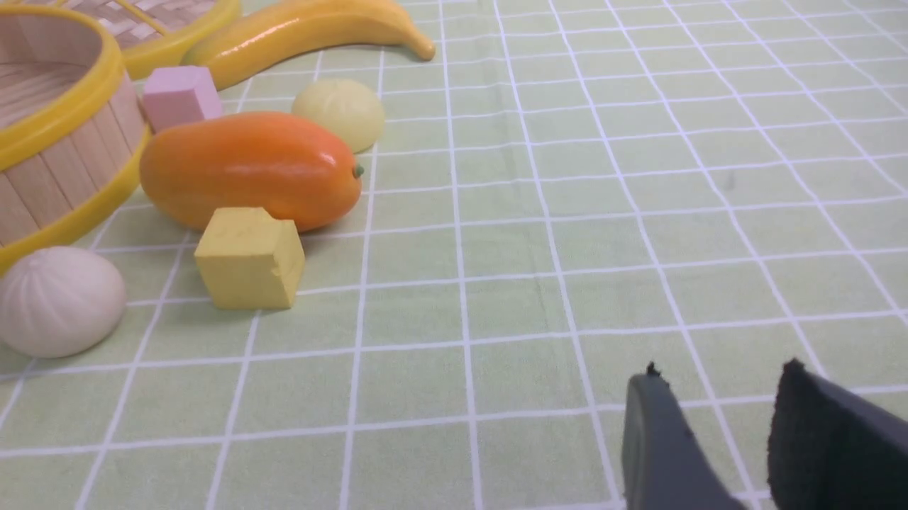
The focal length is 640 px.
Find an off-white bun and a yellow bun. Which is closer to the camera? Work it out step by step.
Off-white bun: pixel (59, 300), depth ≈ 27.3 cm
Yellow bun: pixel (340, 113), depth ≈ 37.8 cm
Comparison: 27.3 < 37.8
Closer: off-white bun
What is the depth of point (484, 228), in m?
0.340
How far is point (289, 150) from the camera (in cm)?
30.2
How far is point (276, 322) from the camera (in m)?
0.296
